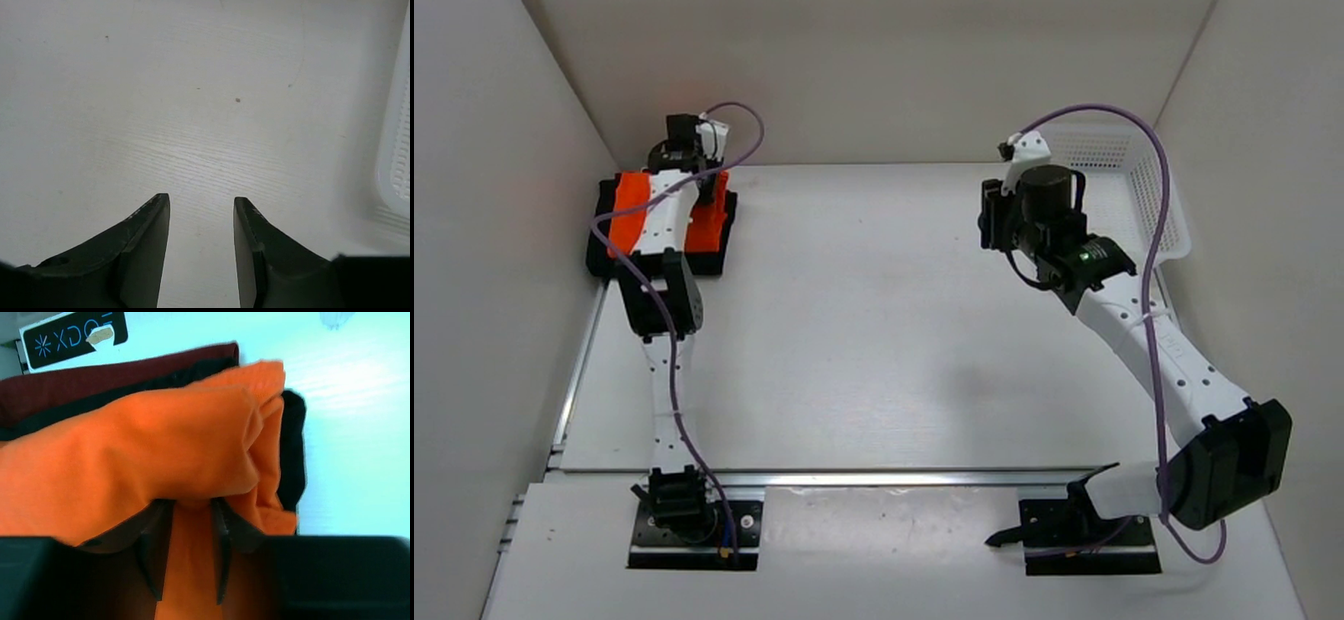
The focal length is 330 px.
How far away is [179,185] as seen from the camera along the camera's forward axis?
413 mm

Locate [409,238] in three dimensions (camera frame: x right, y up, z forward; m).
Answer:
(0.246, -0.102, 0.381)

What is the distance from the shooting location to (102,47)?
1.541 feet

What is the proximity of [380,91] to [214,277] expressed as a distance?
12.80 inches

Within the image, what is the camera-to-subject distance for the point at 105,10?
0.485 meters

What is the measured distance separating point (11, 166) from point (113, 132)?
0.139 metres

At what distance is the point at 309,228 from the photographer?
39.0cm

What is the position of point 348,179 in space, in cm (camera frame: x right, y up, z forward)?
(18.0, -3.2, 40.4)

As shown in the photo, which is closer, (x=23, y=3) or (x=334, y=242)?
(x=334, y=242)

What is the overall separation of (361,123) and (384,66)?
0.092m

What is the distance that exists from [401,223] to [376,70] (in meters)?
0.205

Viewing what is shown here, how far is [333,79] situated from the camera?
44.1 cm

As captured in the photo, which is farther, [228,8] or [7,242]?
[228,8]

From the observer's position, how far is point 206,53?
46.0 cm

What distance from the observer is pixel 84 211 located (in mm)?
409

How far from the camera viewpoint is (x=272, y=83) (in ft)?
1.455

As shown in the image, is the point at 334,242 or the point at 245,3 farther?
the point at 245,3

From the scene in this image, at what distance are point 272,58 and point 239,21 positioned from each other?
0.245ft

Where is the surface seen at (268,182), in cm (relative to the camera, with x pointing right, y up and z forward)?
(7.9, -3.6, 40.8)

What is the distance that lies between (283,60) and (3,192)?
40.6cm

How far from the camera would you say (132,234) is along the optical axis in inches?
3.79
